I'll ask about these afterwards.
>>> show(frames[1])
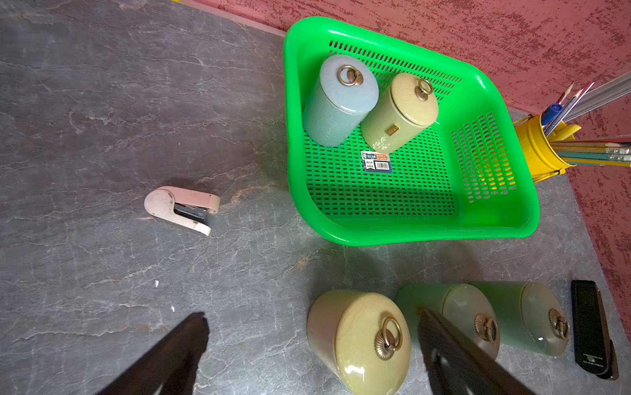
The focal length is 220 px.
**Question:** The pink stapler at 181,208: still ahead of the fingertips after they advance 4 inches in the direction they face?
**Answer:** Yes.

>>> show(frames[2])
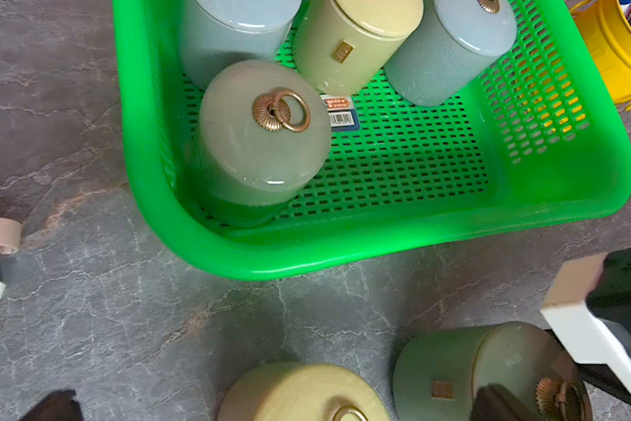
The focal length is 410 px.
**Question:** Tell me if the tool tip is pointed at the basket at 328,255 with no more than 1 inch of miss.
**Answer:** No.

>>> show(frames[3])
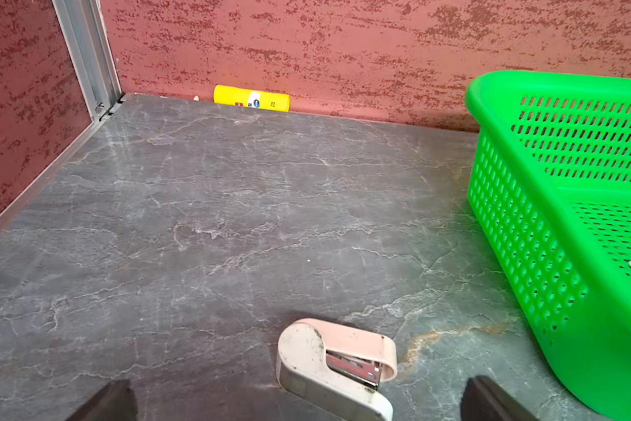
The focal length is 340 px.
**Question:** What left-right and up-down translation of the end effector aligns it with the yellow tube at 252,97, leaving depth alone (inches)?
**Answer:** 2.3 to the left, 0.1 up

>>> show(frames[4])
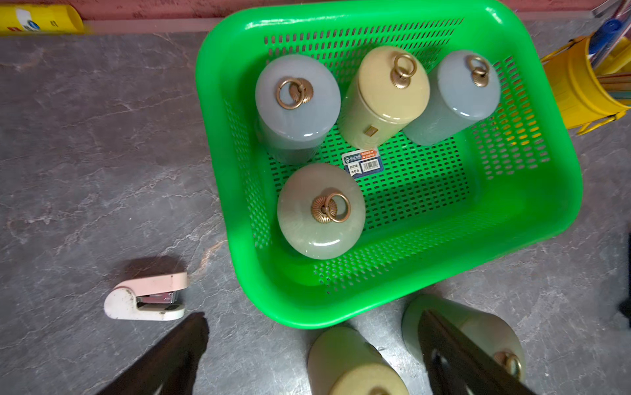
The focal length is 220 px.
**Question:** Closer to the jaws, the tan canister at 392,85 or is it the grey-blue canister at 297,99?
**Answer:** grey-blue canister

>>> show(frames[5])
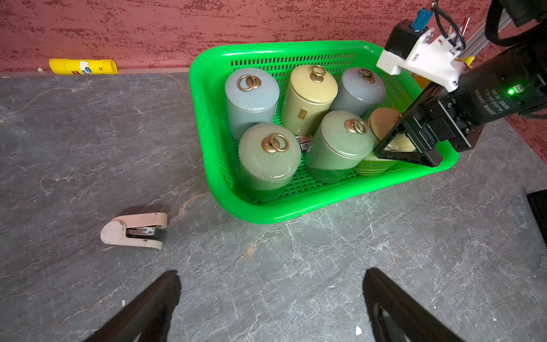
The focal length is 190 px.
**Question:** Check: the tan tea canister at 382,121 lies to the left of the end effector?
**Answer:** No.

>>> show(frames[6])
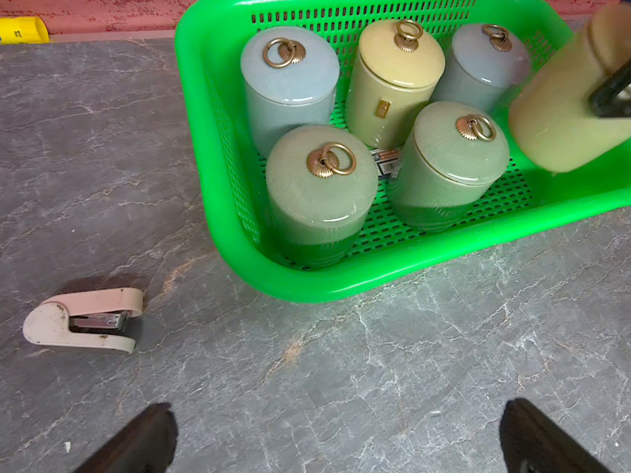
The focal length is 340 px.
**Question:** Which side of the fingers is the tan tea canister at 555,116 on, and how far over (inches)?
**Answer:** 6.3 to the right

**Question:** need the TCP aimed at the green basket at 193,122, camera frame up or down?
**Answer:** up

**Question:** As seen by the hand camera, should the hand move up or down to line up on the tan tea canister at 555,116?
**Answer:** up

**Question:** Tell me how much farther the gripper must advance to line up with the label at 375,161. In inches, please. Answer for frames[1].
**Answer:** 11.3

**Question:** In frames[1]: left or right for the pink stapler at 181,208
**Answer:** left

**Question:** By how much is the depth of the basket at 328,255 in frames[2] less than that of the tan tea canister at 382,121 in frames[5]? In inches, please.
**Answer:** 3.1

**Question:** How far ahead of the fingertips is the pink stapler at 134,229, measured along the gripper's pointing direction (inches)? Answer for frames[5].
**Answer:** 4.7

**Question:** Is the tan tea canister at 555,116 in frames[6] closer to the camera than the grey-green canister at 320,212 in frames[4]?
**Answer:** No.

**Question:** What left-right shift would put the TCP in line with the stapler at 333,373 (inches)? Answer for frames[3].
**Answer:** 0.7 to the right

